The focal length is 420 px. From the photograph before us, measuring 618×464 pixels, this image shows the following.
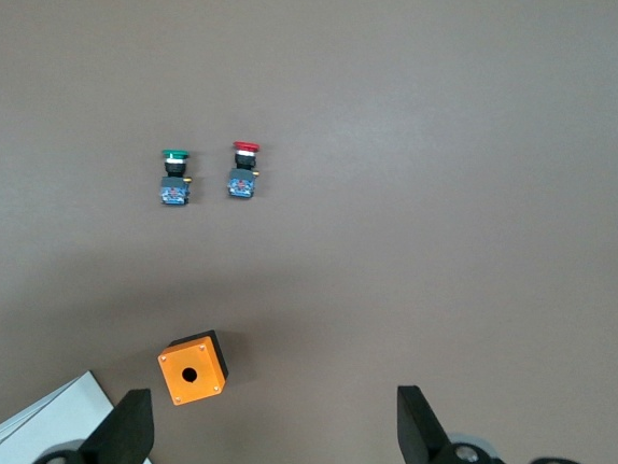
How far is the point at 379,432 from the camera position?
26.03 inches

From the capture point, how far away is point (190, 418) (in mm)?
657

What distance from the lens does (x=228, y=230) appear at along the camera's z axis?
2.065 ft

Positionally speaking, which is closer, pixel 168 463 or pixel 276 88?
pixel 276 88

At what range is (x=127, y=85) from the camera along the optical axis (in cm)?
60.8

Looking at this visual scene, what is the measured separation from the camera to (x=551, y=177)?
2.048ft

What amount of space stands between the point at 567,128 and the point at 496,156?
11.1cm

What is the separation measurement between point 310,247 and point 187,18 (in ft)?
1.23

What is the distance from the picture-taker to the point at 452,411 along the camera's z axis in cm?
65.9

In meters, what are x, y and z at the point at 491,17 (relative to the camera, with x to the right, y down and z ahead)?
(0.261, -0.306, 0.602)

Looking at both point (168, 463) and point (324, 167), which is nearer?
point (324, 167)

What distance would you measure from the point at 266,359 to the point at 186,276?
179 millimetres

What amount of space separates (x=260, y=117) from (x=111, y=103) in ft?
0.72

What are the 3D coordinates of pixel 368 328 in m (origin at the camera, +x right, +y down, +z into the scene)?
(0.093, 0.151, 0.645)

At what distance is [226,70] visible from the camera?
1.992 ft

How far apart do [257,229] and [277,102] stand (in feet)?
0.62

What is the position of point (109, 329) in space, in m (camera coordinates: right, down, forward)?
(-0.314, 0.154, 0.642)

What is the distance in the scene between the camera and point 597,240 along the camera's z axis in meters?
0.63

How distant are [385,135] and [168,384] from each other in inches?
18.92

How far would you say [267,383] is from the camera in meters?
0.65
